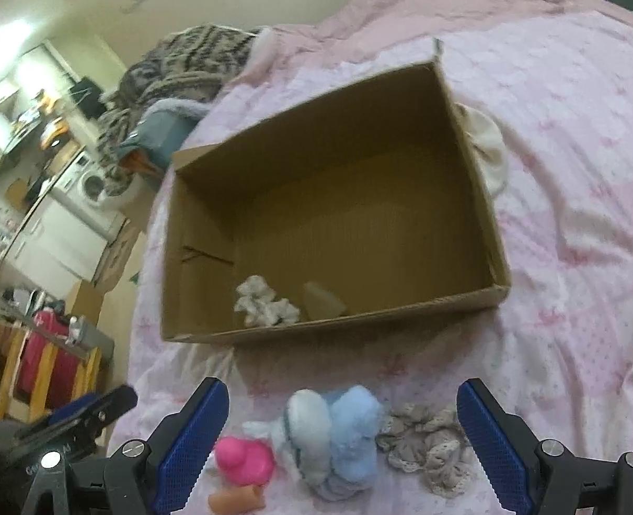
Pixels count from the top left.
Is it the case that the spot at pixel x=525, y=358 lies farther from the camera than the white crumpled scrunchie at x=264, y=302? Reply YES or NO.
NO
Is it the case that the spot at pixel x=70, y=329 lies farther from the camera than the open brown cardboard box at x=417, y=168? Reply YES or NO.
YES
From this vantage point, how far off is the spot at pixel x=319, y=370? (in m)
about 0.267 m
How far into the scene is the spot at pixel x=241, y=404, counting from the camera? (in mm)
about 282 mm
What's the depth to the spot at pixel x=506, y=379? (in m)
about 0.178 m
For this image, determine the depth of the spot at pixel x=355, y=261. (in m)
about 0.302 m
